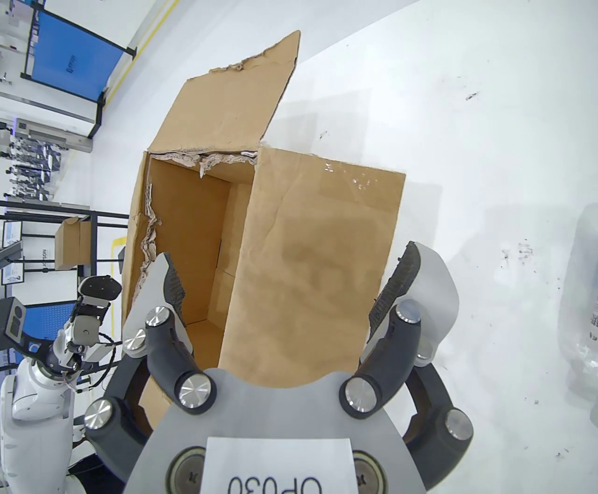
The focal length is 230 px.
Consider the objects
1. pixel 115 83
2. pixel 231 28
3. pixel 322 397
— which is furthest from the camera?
pixel 115 83

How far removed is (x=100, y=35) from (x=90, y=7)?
37.1 centimetres

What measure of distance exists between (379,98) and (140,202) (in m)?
0.364

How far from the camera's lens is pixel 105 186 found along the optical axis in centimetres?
316.2

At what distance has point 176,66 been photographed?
2006mm

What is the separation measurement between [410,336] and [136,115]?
3.357m

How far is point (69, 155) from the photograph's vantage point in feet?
12.795

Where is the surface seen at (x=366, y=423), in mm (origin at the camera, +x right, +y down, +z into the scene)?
(23, 47, 56)

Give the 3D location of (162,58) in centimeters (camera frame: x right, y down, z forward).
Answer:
(-119.2, -188.6, 220.8)

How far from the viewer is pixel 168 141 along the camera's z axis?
290 mm

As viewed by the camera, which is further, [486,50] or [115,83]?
[115,83]

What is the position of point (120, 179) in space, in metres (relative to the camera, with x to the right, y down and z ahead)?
(-1.979, -0.780, 2.783)

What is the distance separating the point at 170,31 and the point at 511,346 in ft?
10.715

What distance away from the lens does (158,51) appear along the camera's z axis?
7.556 feet

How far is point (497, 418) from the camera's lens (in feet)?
0.634

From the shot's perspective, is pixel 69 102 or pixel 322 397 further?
pixel 69 102

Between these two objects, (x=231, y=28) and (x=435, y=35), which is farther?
(x=231, y=28)

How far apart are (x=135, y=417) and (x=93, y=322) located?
465 mm

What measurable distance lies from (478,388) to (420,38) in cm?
40.0

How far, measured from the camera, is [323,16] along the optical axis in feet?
3.354

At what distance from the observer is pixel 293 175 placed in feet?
0.574

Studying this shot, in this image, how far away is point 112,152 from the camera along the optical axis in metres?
3.019

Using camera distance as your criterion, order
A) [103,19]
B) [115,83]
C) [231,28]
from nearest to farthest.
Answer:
[231,28] → [103,19] → [115,83]
